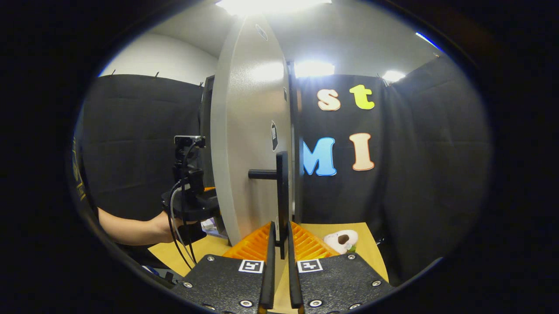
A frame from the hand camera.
**Question:** i need the depth for the spot at (340,222)
**Answer:** around 92.7 cm

**Question:** i need the depth for the spot at (237,189)
**Answer:** around 11.3 cm

**Question:** i need the depth for the spot at (317,153)
**Answer:** around 101.0 cm

**Question:** i need the depth for the spot at (388,139)
**Answer:** around 89.5 cm

